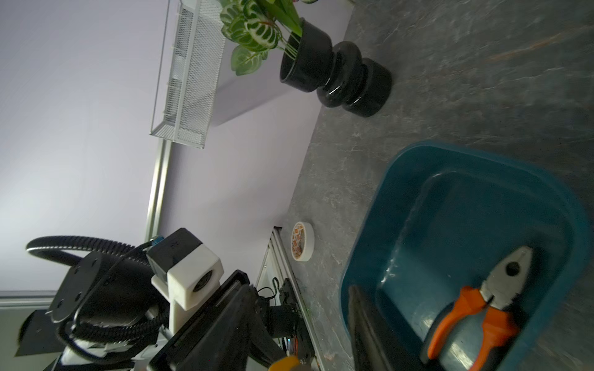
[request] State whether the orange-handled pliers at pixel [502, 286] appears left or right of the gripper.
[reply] Confirmed: right.
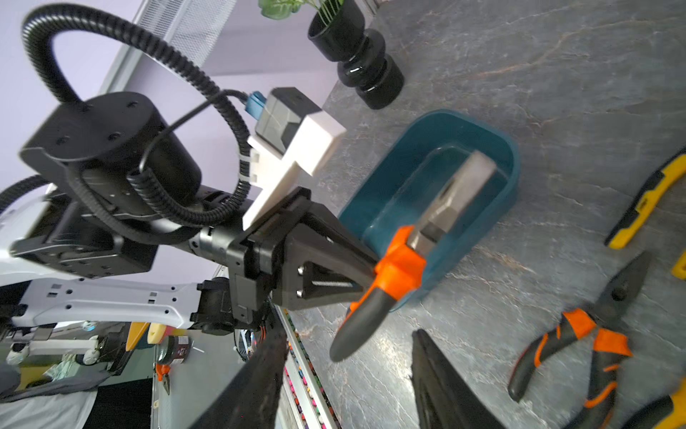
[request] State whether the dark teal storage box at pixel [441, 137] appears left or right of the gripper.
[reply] Confirmed: right.
